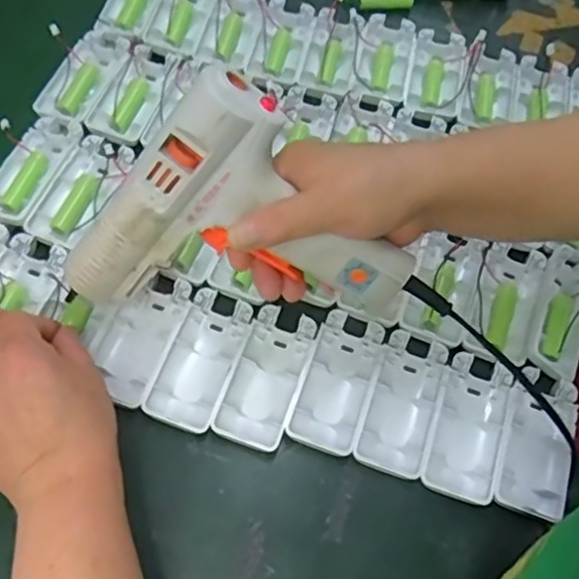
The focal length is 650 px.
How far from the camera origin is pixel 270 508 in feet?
1.33

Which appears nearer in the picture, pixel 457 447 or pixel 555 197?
pixel 555 197

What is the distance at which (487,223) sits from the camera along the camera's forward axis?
37.2 cm

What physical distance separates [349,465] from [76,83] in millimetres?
371

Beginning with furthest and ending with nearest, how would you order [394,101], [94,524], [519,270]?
[394,101] → [519,270] → [94,524]

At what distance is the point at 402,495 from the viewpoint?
413 millimetres

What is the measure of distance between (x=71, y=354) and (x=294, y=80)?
301mm

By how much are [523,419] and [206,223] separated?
0.25 m

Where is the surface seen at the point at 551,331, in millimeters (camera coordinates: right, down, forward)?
(180, 29, 444)

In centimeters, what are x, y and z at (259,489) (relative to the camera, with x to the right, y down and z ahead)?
(-1.9, 12.6, 41.0)

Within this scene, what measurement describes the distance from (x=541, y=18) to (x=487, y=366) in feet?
1.25

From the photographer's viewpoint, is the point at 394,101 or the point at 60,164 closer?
the point at 60,164

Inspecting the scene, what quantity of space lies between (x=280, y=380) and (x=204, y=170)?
156 mm

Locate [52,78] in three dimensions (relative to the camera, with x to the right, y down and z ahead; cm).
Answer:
(-19.3, -17.2, 53.1)

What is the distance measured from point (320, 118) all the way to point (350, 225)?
21.6 centimetres

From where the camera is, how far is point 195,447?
1.373 ft

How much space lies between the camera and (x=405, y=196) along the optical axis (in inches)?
13.94

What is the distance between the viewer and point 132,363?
437 mm

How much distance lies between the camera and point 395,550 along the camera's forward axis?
398 millimetres

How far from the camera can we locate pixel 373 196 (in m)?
0.35

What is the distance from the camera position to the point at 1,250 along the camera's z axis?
0.46 meters

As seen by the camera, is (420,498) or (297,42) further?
(297,42)

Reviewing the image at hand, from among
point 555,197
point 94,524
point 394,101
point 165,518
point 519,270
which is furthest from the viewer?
point 394,101
